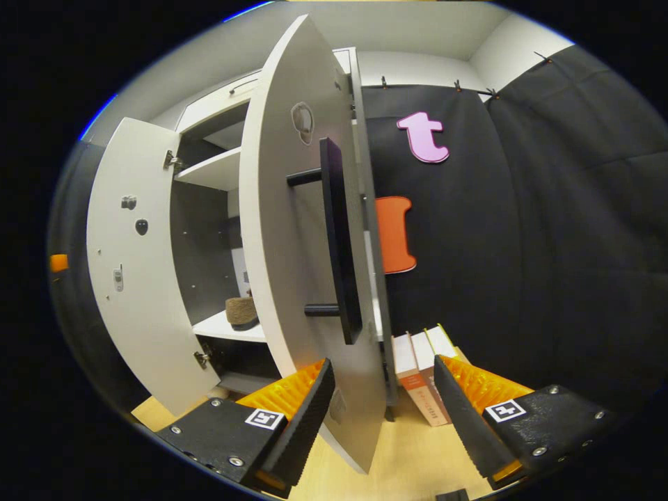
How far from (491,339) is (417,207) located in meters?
0.650

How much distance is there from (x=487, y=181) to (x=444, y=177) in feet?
0.605

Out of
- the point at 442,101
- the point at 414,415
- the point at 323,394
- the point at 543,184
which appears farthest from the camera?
the point at 442,101

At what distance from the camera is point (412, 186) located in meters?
0.703

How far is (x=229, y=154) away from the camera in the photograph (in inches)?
17.29

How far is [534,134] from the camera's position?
0.487m

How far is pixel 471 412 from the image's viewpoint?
58 mm

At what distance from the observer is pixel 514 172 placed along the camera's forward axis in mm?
625

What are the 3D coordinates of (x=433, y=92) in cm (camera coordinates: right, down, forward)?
(41.1, -86.4, 71.1)

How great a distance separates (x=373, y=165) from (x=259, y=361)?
32.88 inches

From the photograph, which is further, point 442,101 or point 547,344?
point 442,101

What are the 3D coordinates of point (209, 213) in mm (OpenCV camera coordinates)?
(-412, -136, 634)

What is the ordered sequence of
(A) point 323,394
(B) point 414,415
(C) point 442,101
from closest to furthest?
(A) point 323,394 < (B) point 414,415 < (C) point 442,101

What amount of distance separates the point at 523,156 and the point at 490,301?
0.693m

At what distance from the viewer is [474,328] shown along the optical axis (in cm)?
64.9

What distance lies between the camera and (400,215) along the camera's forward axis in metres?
0.690

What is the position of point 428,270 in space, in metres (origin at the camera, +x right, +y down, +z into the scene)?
(0.314, 0.076, 0.690)

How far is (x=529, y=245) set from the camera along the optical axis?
58.5cm

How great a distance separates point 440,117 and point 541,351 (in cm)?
117.4

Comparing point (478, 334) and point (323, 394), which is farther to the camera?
point (478, 334)

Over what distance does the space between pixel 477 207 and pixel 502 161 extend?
29.7cm

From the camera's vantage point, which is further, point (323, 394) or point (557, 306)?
point (557, 306)

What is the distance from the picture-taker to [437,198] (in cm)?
68.8
